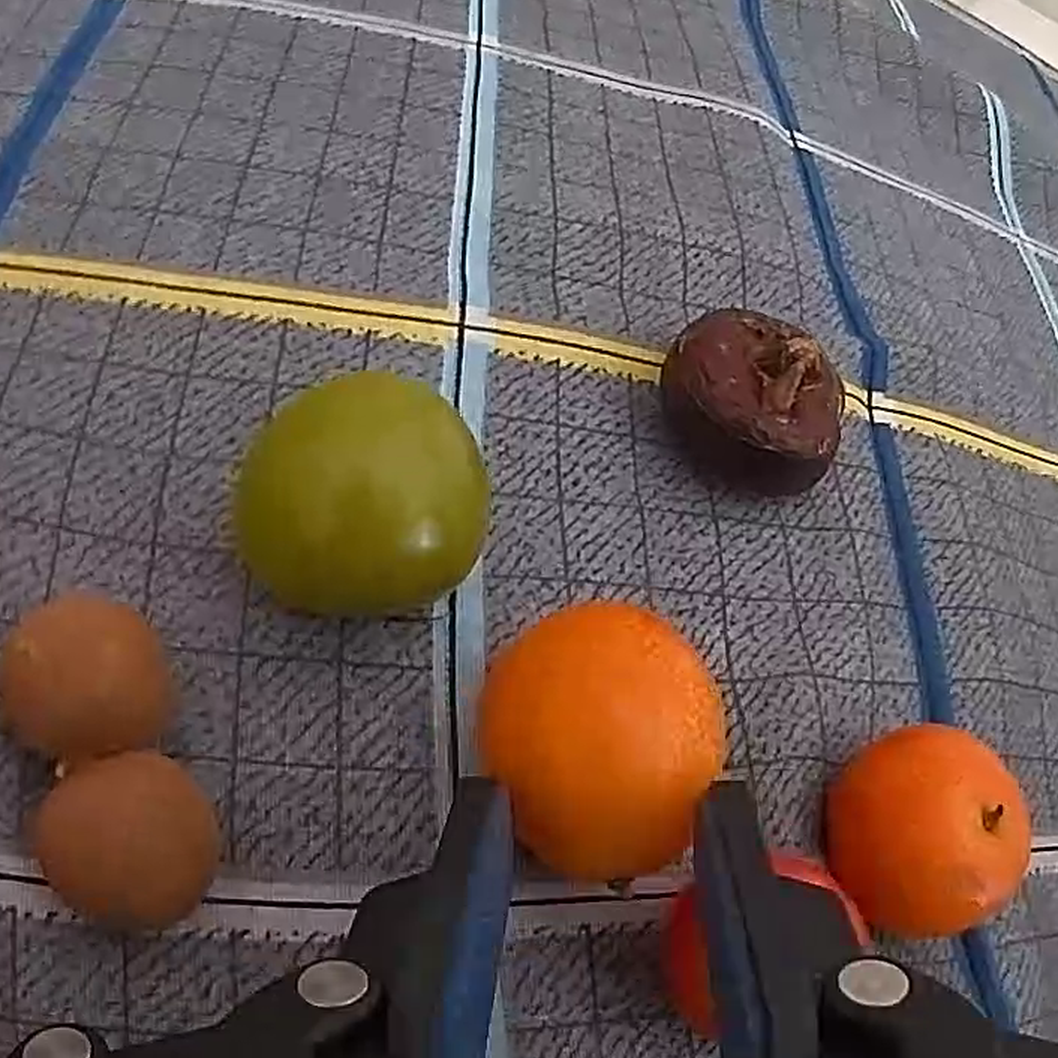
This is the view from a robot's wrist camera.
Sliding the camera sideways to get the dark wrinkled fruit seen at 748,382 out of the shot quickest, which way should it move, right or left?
left

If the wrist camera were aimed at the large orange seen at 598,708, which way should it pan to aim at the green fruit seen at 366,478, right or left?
left

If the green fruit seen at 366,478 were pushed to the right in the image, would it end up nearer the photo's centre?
yes

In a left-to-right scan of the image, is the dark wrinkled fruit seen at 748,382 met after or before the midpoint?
after

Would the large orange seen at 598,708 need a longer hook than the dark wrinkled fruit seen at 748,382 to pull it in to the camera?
no

